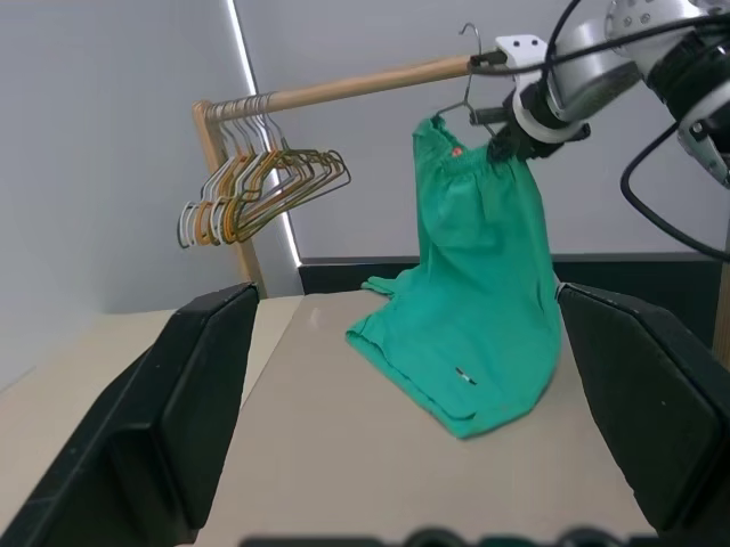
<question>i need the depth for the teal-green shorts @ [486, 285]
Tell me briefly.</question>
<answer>54.9 cm, roughly.</answer>
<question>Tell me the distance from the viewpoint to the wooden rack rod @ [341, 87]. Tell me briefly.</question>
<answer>I'd say 66.7 cm.</answer>
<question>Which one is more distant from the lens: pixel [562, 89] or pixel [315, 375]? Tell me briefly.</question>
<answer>Pixel [315, 375] is the farther one.</answer>
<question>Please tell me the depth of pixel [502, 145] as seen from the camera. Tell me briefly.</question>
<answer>Its depth is about 45.0 cm.</answer>
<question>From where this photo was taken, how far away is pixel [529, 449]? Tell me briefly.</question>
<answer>It's about 35.8 cm away.</answer>
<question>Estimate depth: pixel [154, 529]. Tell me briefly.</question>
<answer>The depth is 6.5 cm.</answer>
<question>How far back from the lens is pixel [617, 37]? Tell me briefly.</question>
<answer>31.8 cm.</answer>
